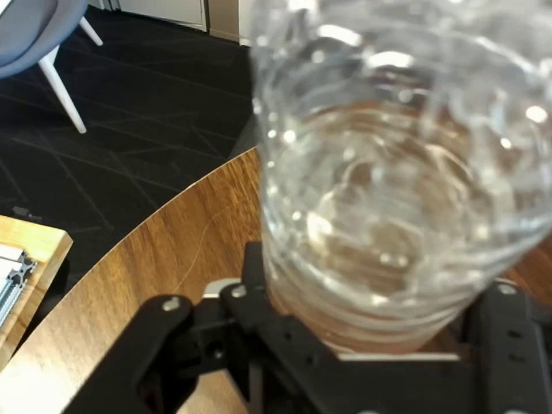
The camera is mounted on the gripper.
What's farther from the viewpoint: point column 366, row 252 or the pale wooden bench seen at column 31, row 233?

pale wooden bench seen at column 31, row 233

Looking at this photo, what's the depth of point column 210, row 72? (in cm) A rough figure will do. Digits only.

172

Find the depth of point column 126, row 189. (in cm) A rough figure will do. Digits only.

140

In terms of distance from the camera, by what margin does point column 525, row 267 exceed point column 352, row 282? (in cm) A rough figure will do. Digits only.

12

